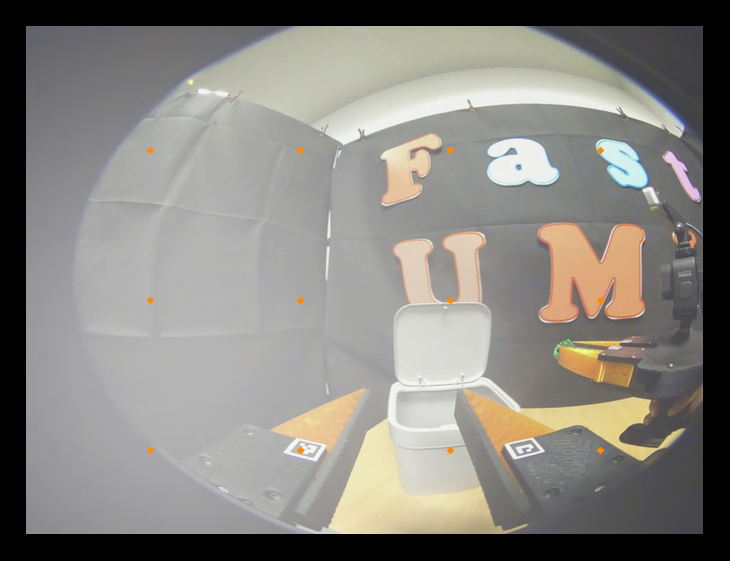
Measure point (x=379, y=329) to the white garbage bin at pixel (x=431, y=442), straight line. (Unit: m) Approximately 0.621 metres.
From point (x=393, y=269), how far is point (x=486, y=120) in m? It comes to 0.855 metres.
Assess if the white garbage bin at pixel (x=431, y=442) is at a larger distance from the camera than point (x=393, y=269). no
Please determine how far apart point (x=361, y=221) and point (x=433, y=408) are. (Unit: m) Straight line: 0.846 metres.
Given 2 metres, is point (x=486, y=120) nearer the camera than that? yes
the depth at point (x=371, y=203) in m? 0.960 metres or so.
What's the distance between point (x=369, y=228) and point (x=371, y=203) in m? approx 0.140 metres
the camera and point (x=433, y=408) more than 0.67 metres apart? no
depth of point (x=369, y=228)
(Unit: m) That's 0.945 metres.
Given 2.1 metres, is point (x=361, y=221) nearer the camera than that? yes
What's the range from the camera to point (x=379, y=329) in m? Close to 0.864 metres.
